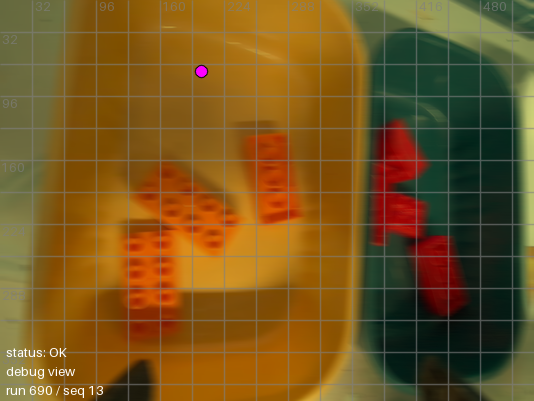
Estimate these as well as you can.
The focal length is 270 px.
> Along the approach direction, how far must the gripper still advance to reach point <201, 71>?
Something like 16.8 centimeters.
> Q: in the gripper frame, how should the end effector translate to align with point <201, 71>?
The move is 6.1 centimeters left and 8.2 centimeters up.
